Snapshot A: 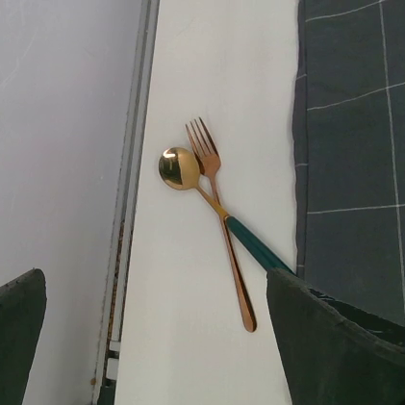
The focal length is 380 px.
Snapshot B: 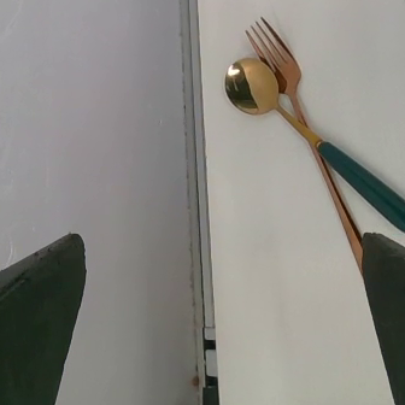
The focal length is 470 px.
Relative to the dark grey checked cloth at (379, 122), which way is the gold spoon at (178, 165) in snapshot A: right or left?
Left.
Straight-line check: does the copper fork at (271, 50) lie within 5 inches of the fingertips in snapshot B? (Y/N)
N.
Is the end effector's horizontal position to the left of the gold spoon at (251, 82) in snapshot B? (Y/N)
Y.
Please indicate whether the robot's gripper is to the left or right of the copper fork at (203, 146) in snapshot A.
Left.
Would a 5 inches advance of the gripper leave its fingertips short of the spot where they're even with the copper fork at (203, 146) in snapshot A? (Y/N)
Y.
